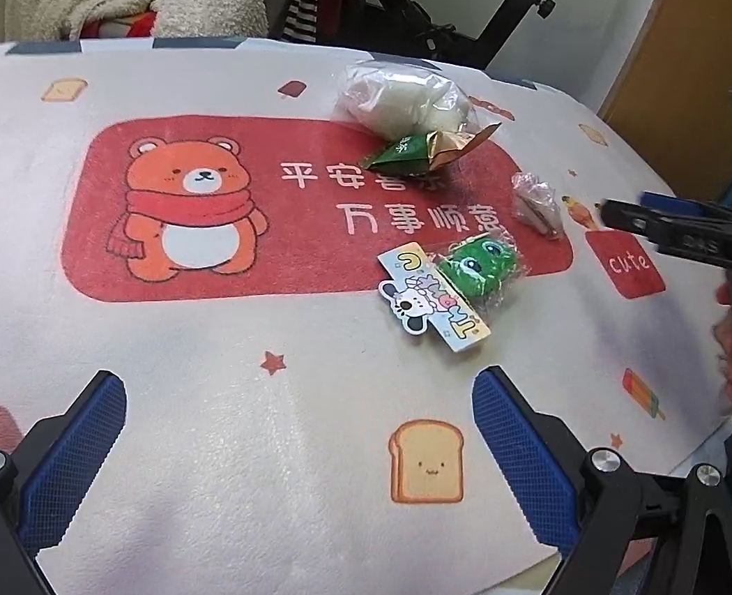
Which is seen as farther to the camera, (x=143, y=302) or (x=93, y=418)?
(x=143, y=302)

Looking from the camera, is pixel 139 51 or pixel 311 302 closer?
pixel 311 302

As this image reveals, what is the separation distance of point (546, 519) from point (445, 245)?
0.233 metres

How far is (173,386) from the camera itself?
0.611 feet

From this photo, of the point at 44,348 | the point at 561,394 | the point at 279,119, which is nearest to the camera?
the point at 44,348

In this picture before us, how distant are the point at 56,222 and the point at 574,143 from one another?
556mm

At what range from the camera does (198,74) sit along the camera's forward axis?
348mm

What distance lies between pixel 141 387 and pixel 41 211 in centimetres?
14.2

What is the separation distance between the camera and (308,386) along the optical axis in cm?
20.8

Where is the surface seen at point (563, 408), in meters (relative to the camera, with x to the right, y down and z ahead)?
(0.125, 0.071, 0.243)

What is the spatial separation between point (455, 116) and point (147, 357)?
0.900ft

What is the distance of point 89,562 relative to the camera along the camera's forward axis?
127mm

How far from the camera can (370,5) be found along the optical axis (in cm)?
94.4

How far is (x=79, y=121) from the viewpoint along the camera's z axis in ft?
0.878

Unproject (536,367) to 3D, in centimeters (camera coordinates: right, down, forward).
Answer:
(10.9, 4.6, 25.5)

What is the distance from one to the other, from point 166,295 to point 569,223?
0.337m

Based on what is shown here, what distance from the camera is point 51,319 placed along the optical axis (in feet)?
0.590

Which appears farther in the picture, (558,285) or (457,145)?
(558,285)

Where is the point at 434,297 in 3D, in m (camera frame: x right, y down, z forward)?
(0.041, 0.000, 0.252)

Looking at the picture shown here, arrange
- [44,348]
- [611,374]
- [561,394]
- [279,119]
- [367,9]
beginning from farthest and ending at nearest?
1. [367,9]
2. [279,119]
3. [611,374]
4. [561,394]
5. [44,348]

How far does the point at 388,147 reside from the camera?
347 millimetres

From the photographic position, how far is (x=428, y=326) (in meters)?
0.250

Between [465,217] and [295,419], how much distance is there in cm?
20.2
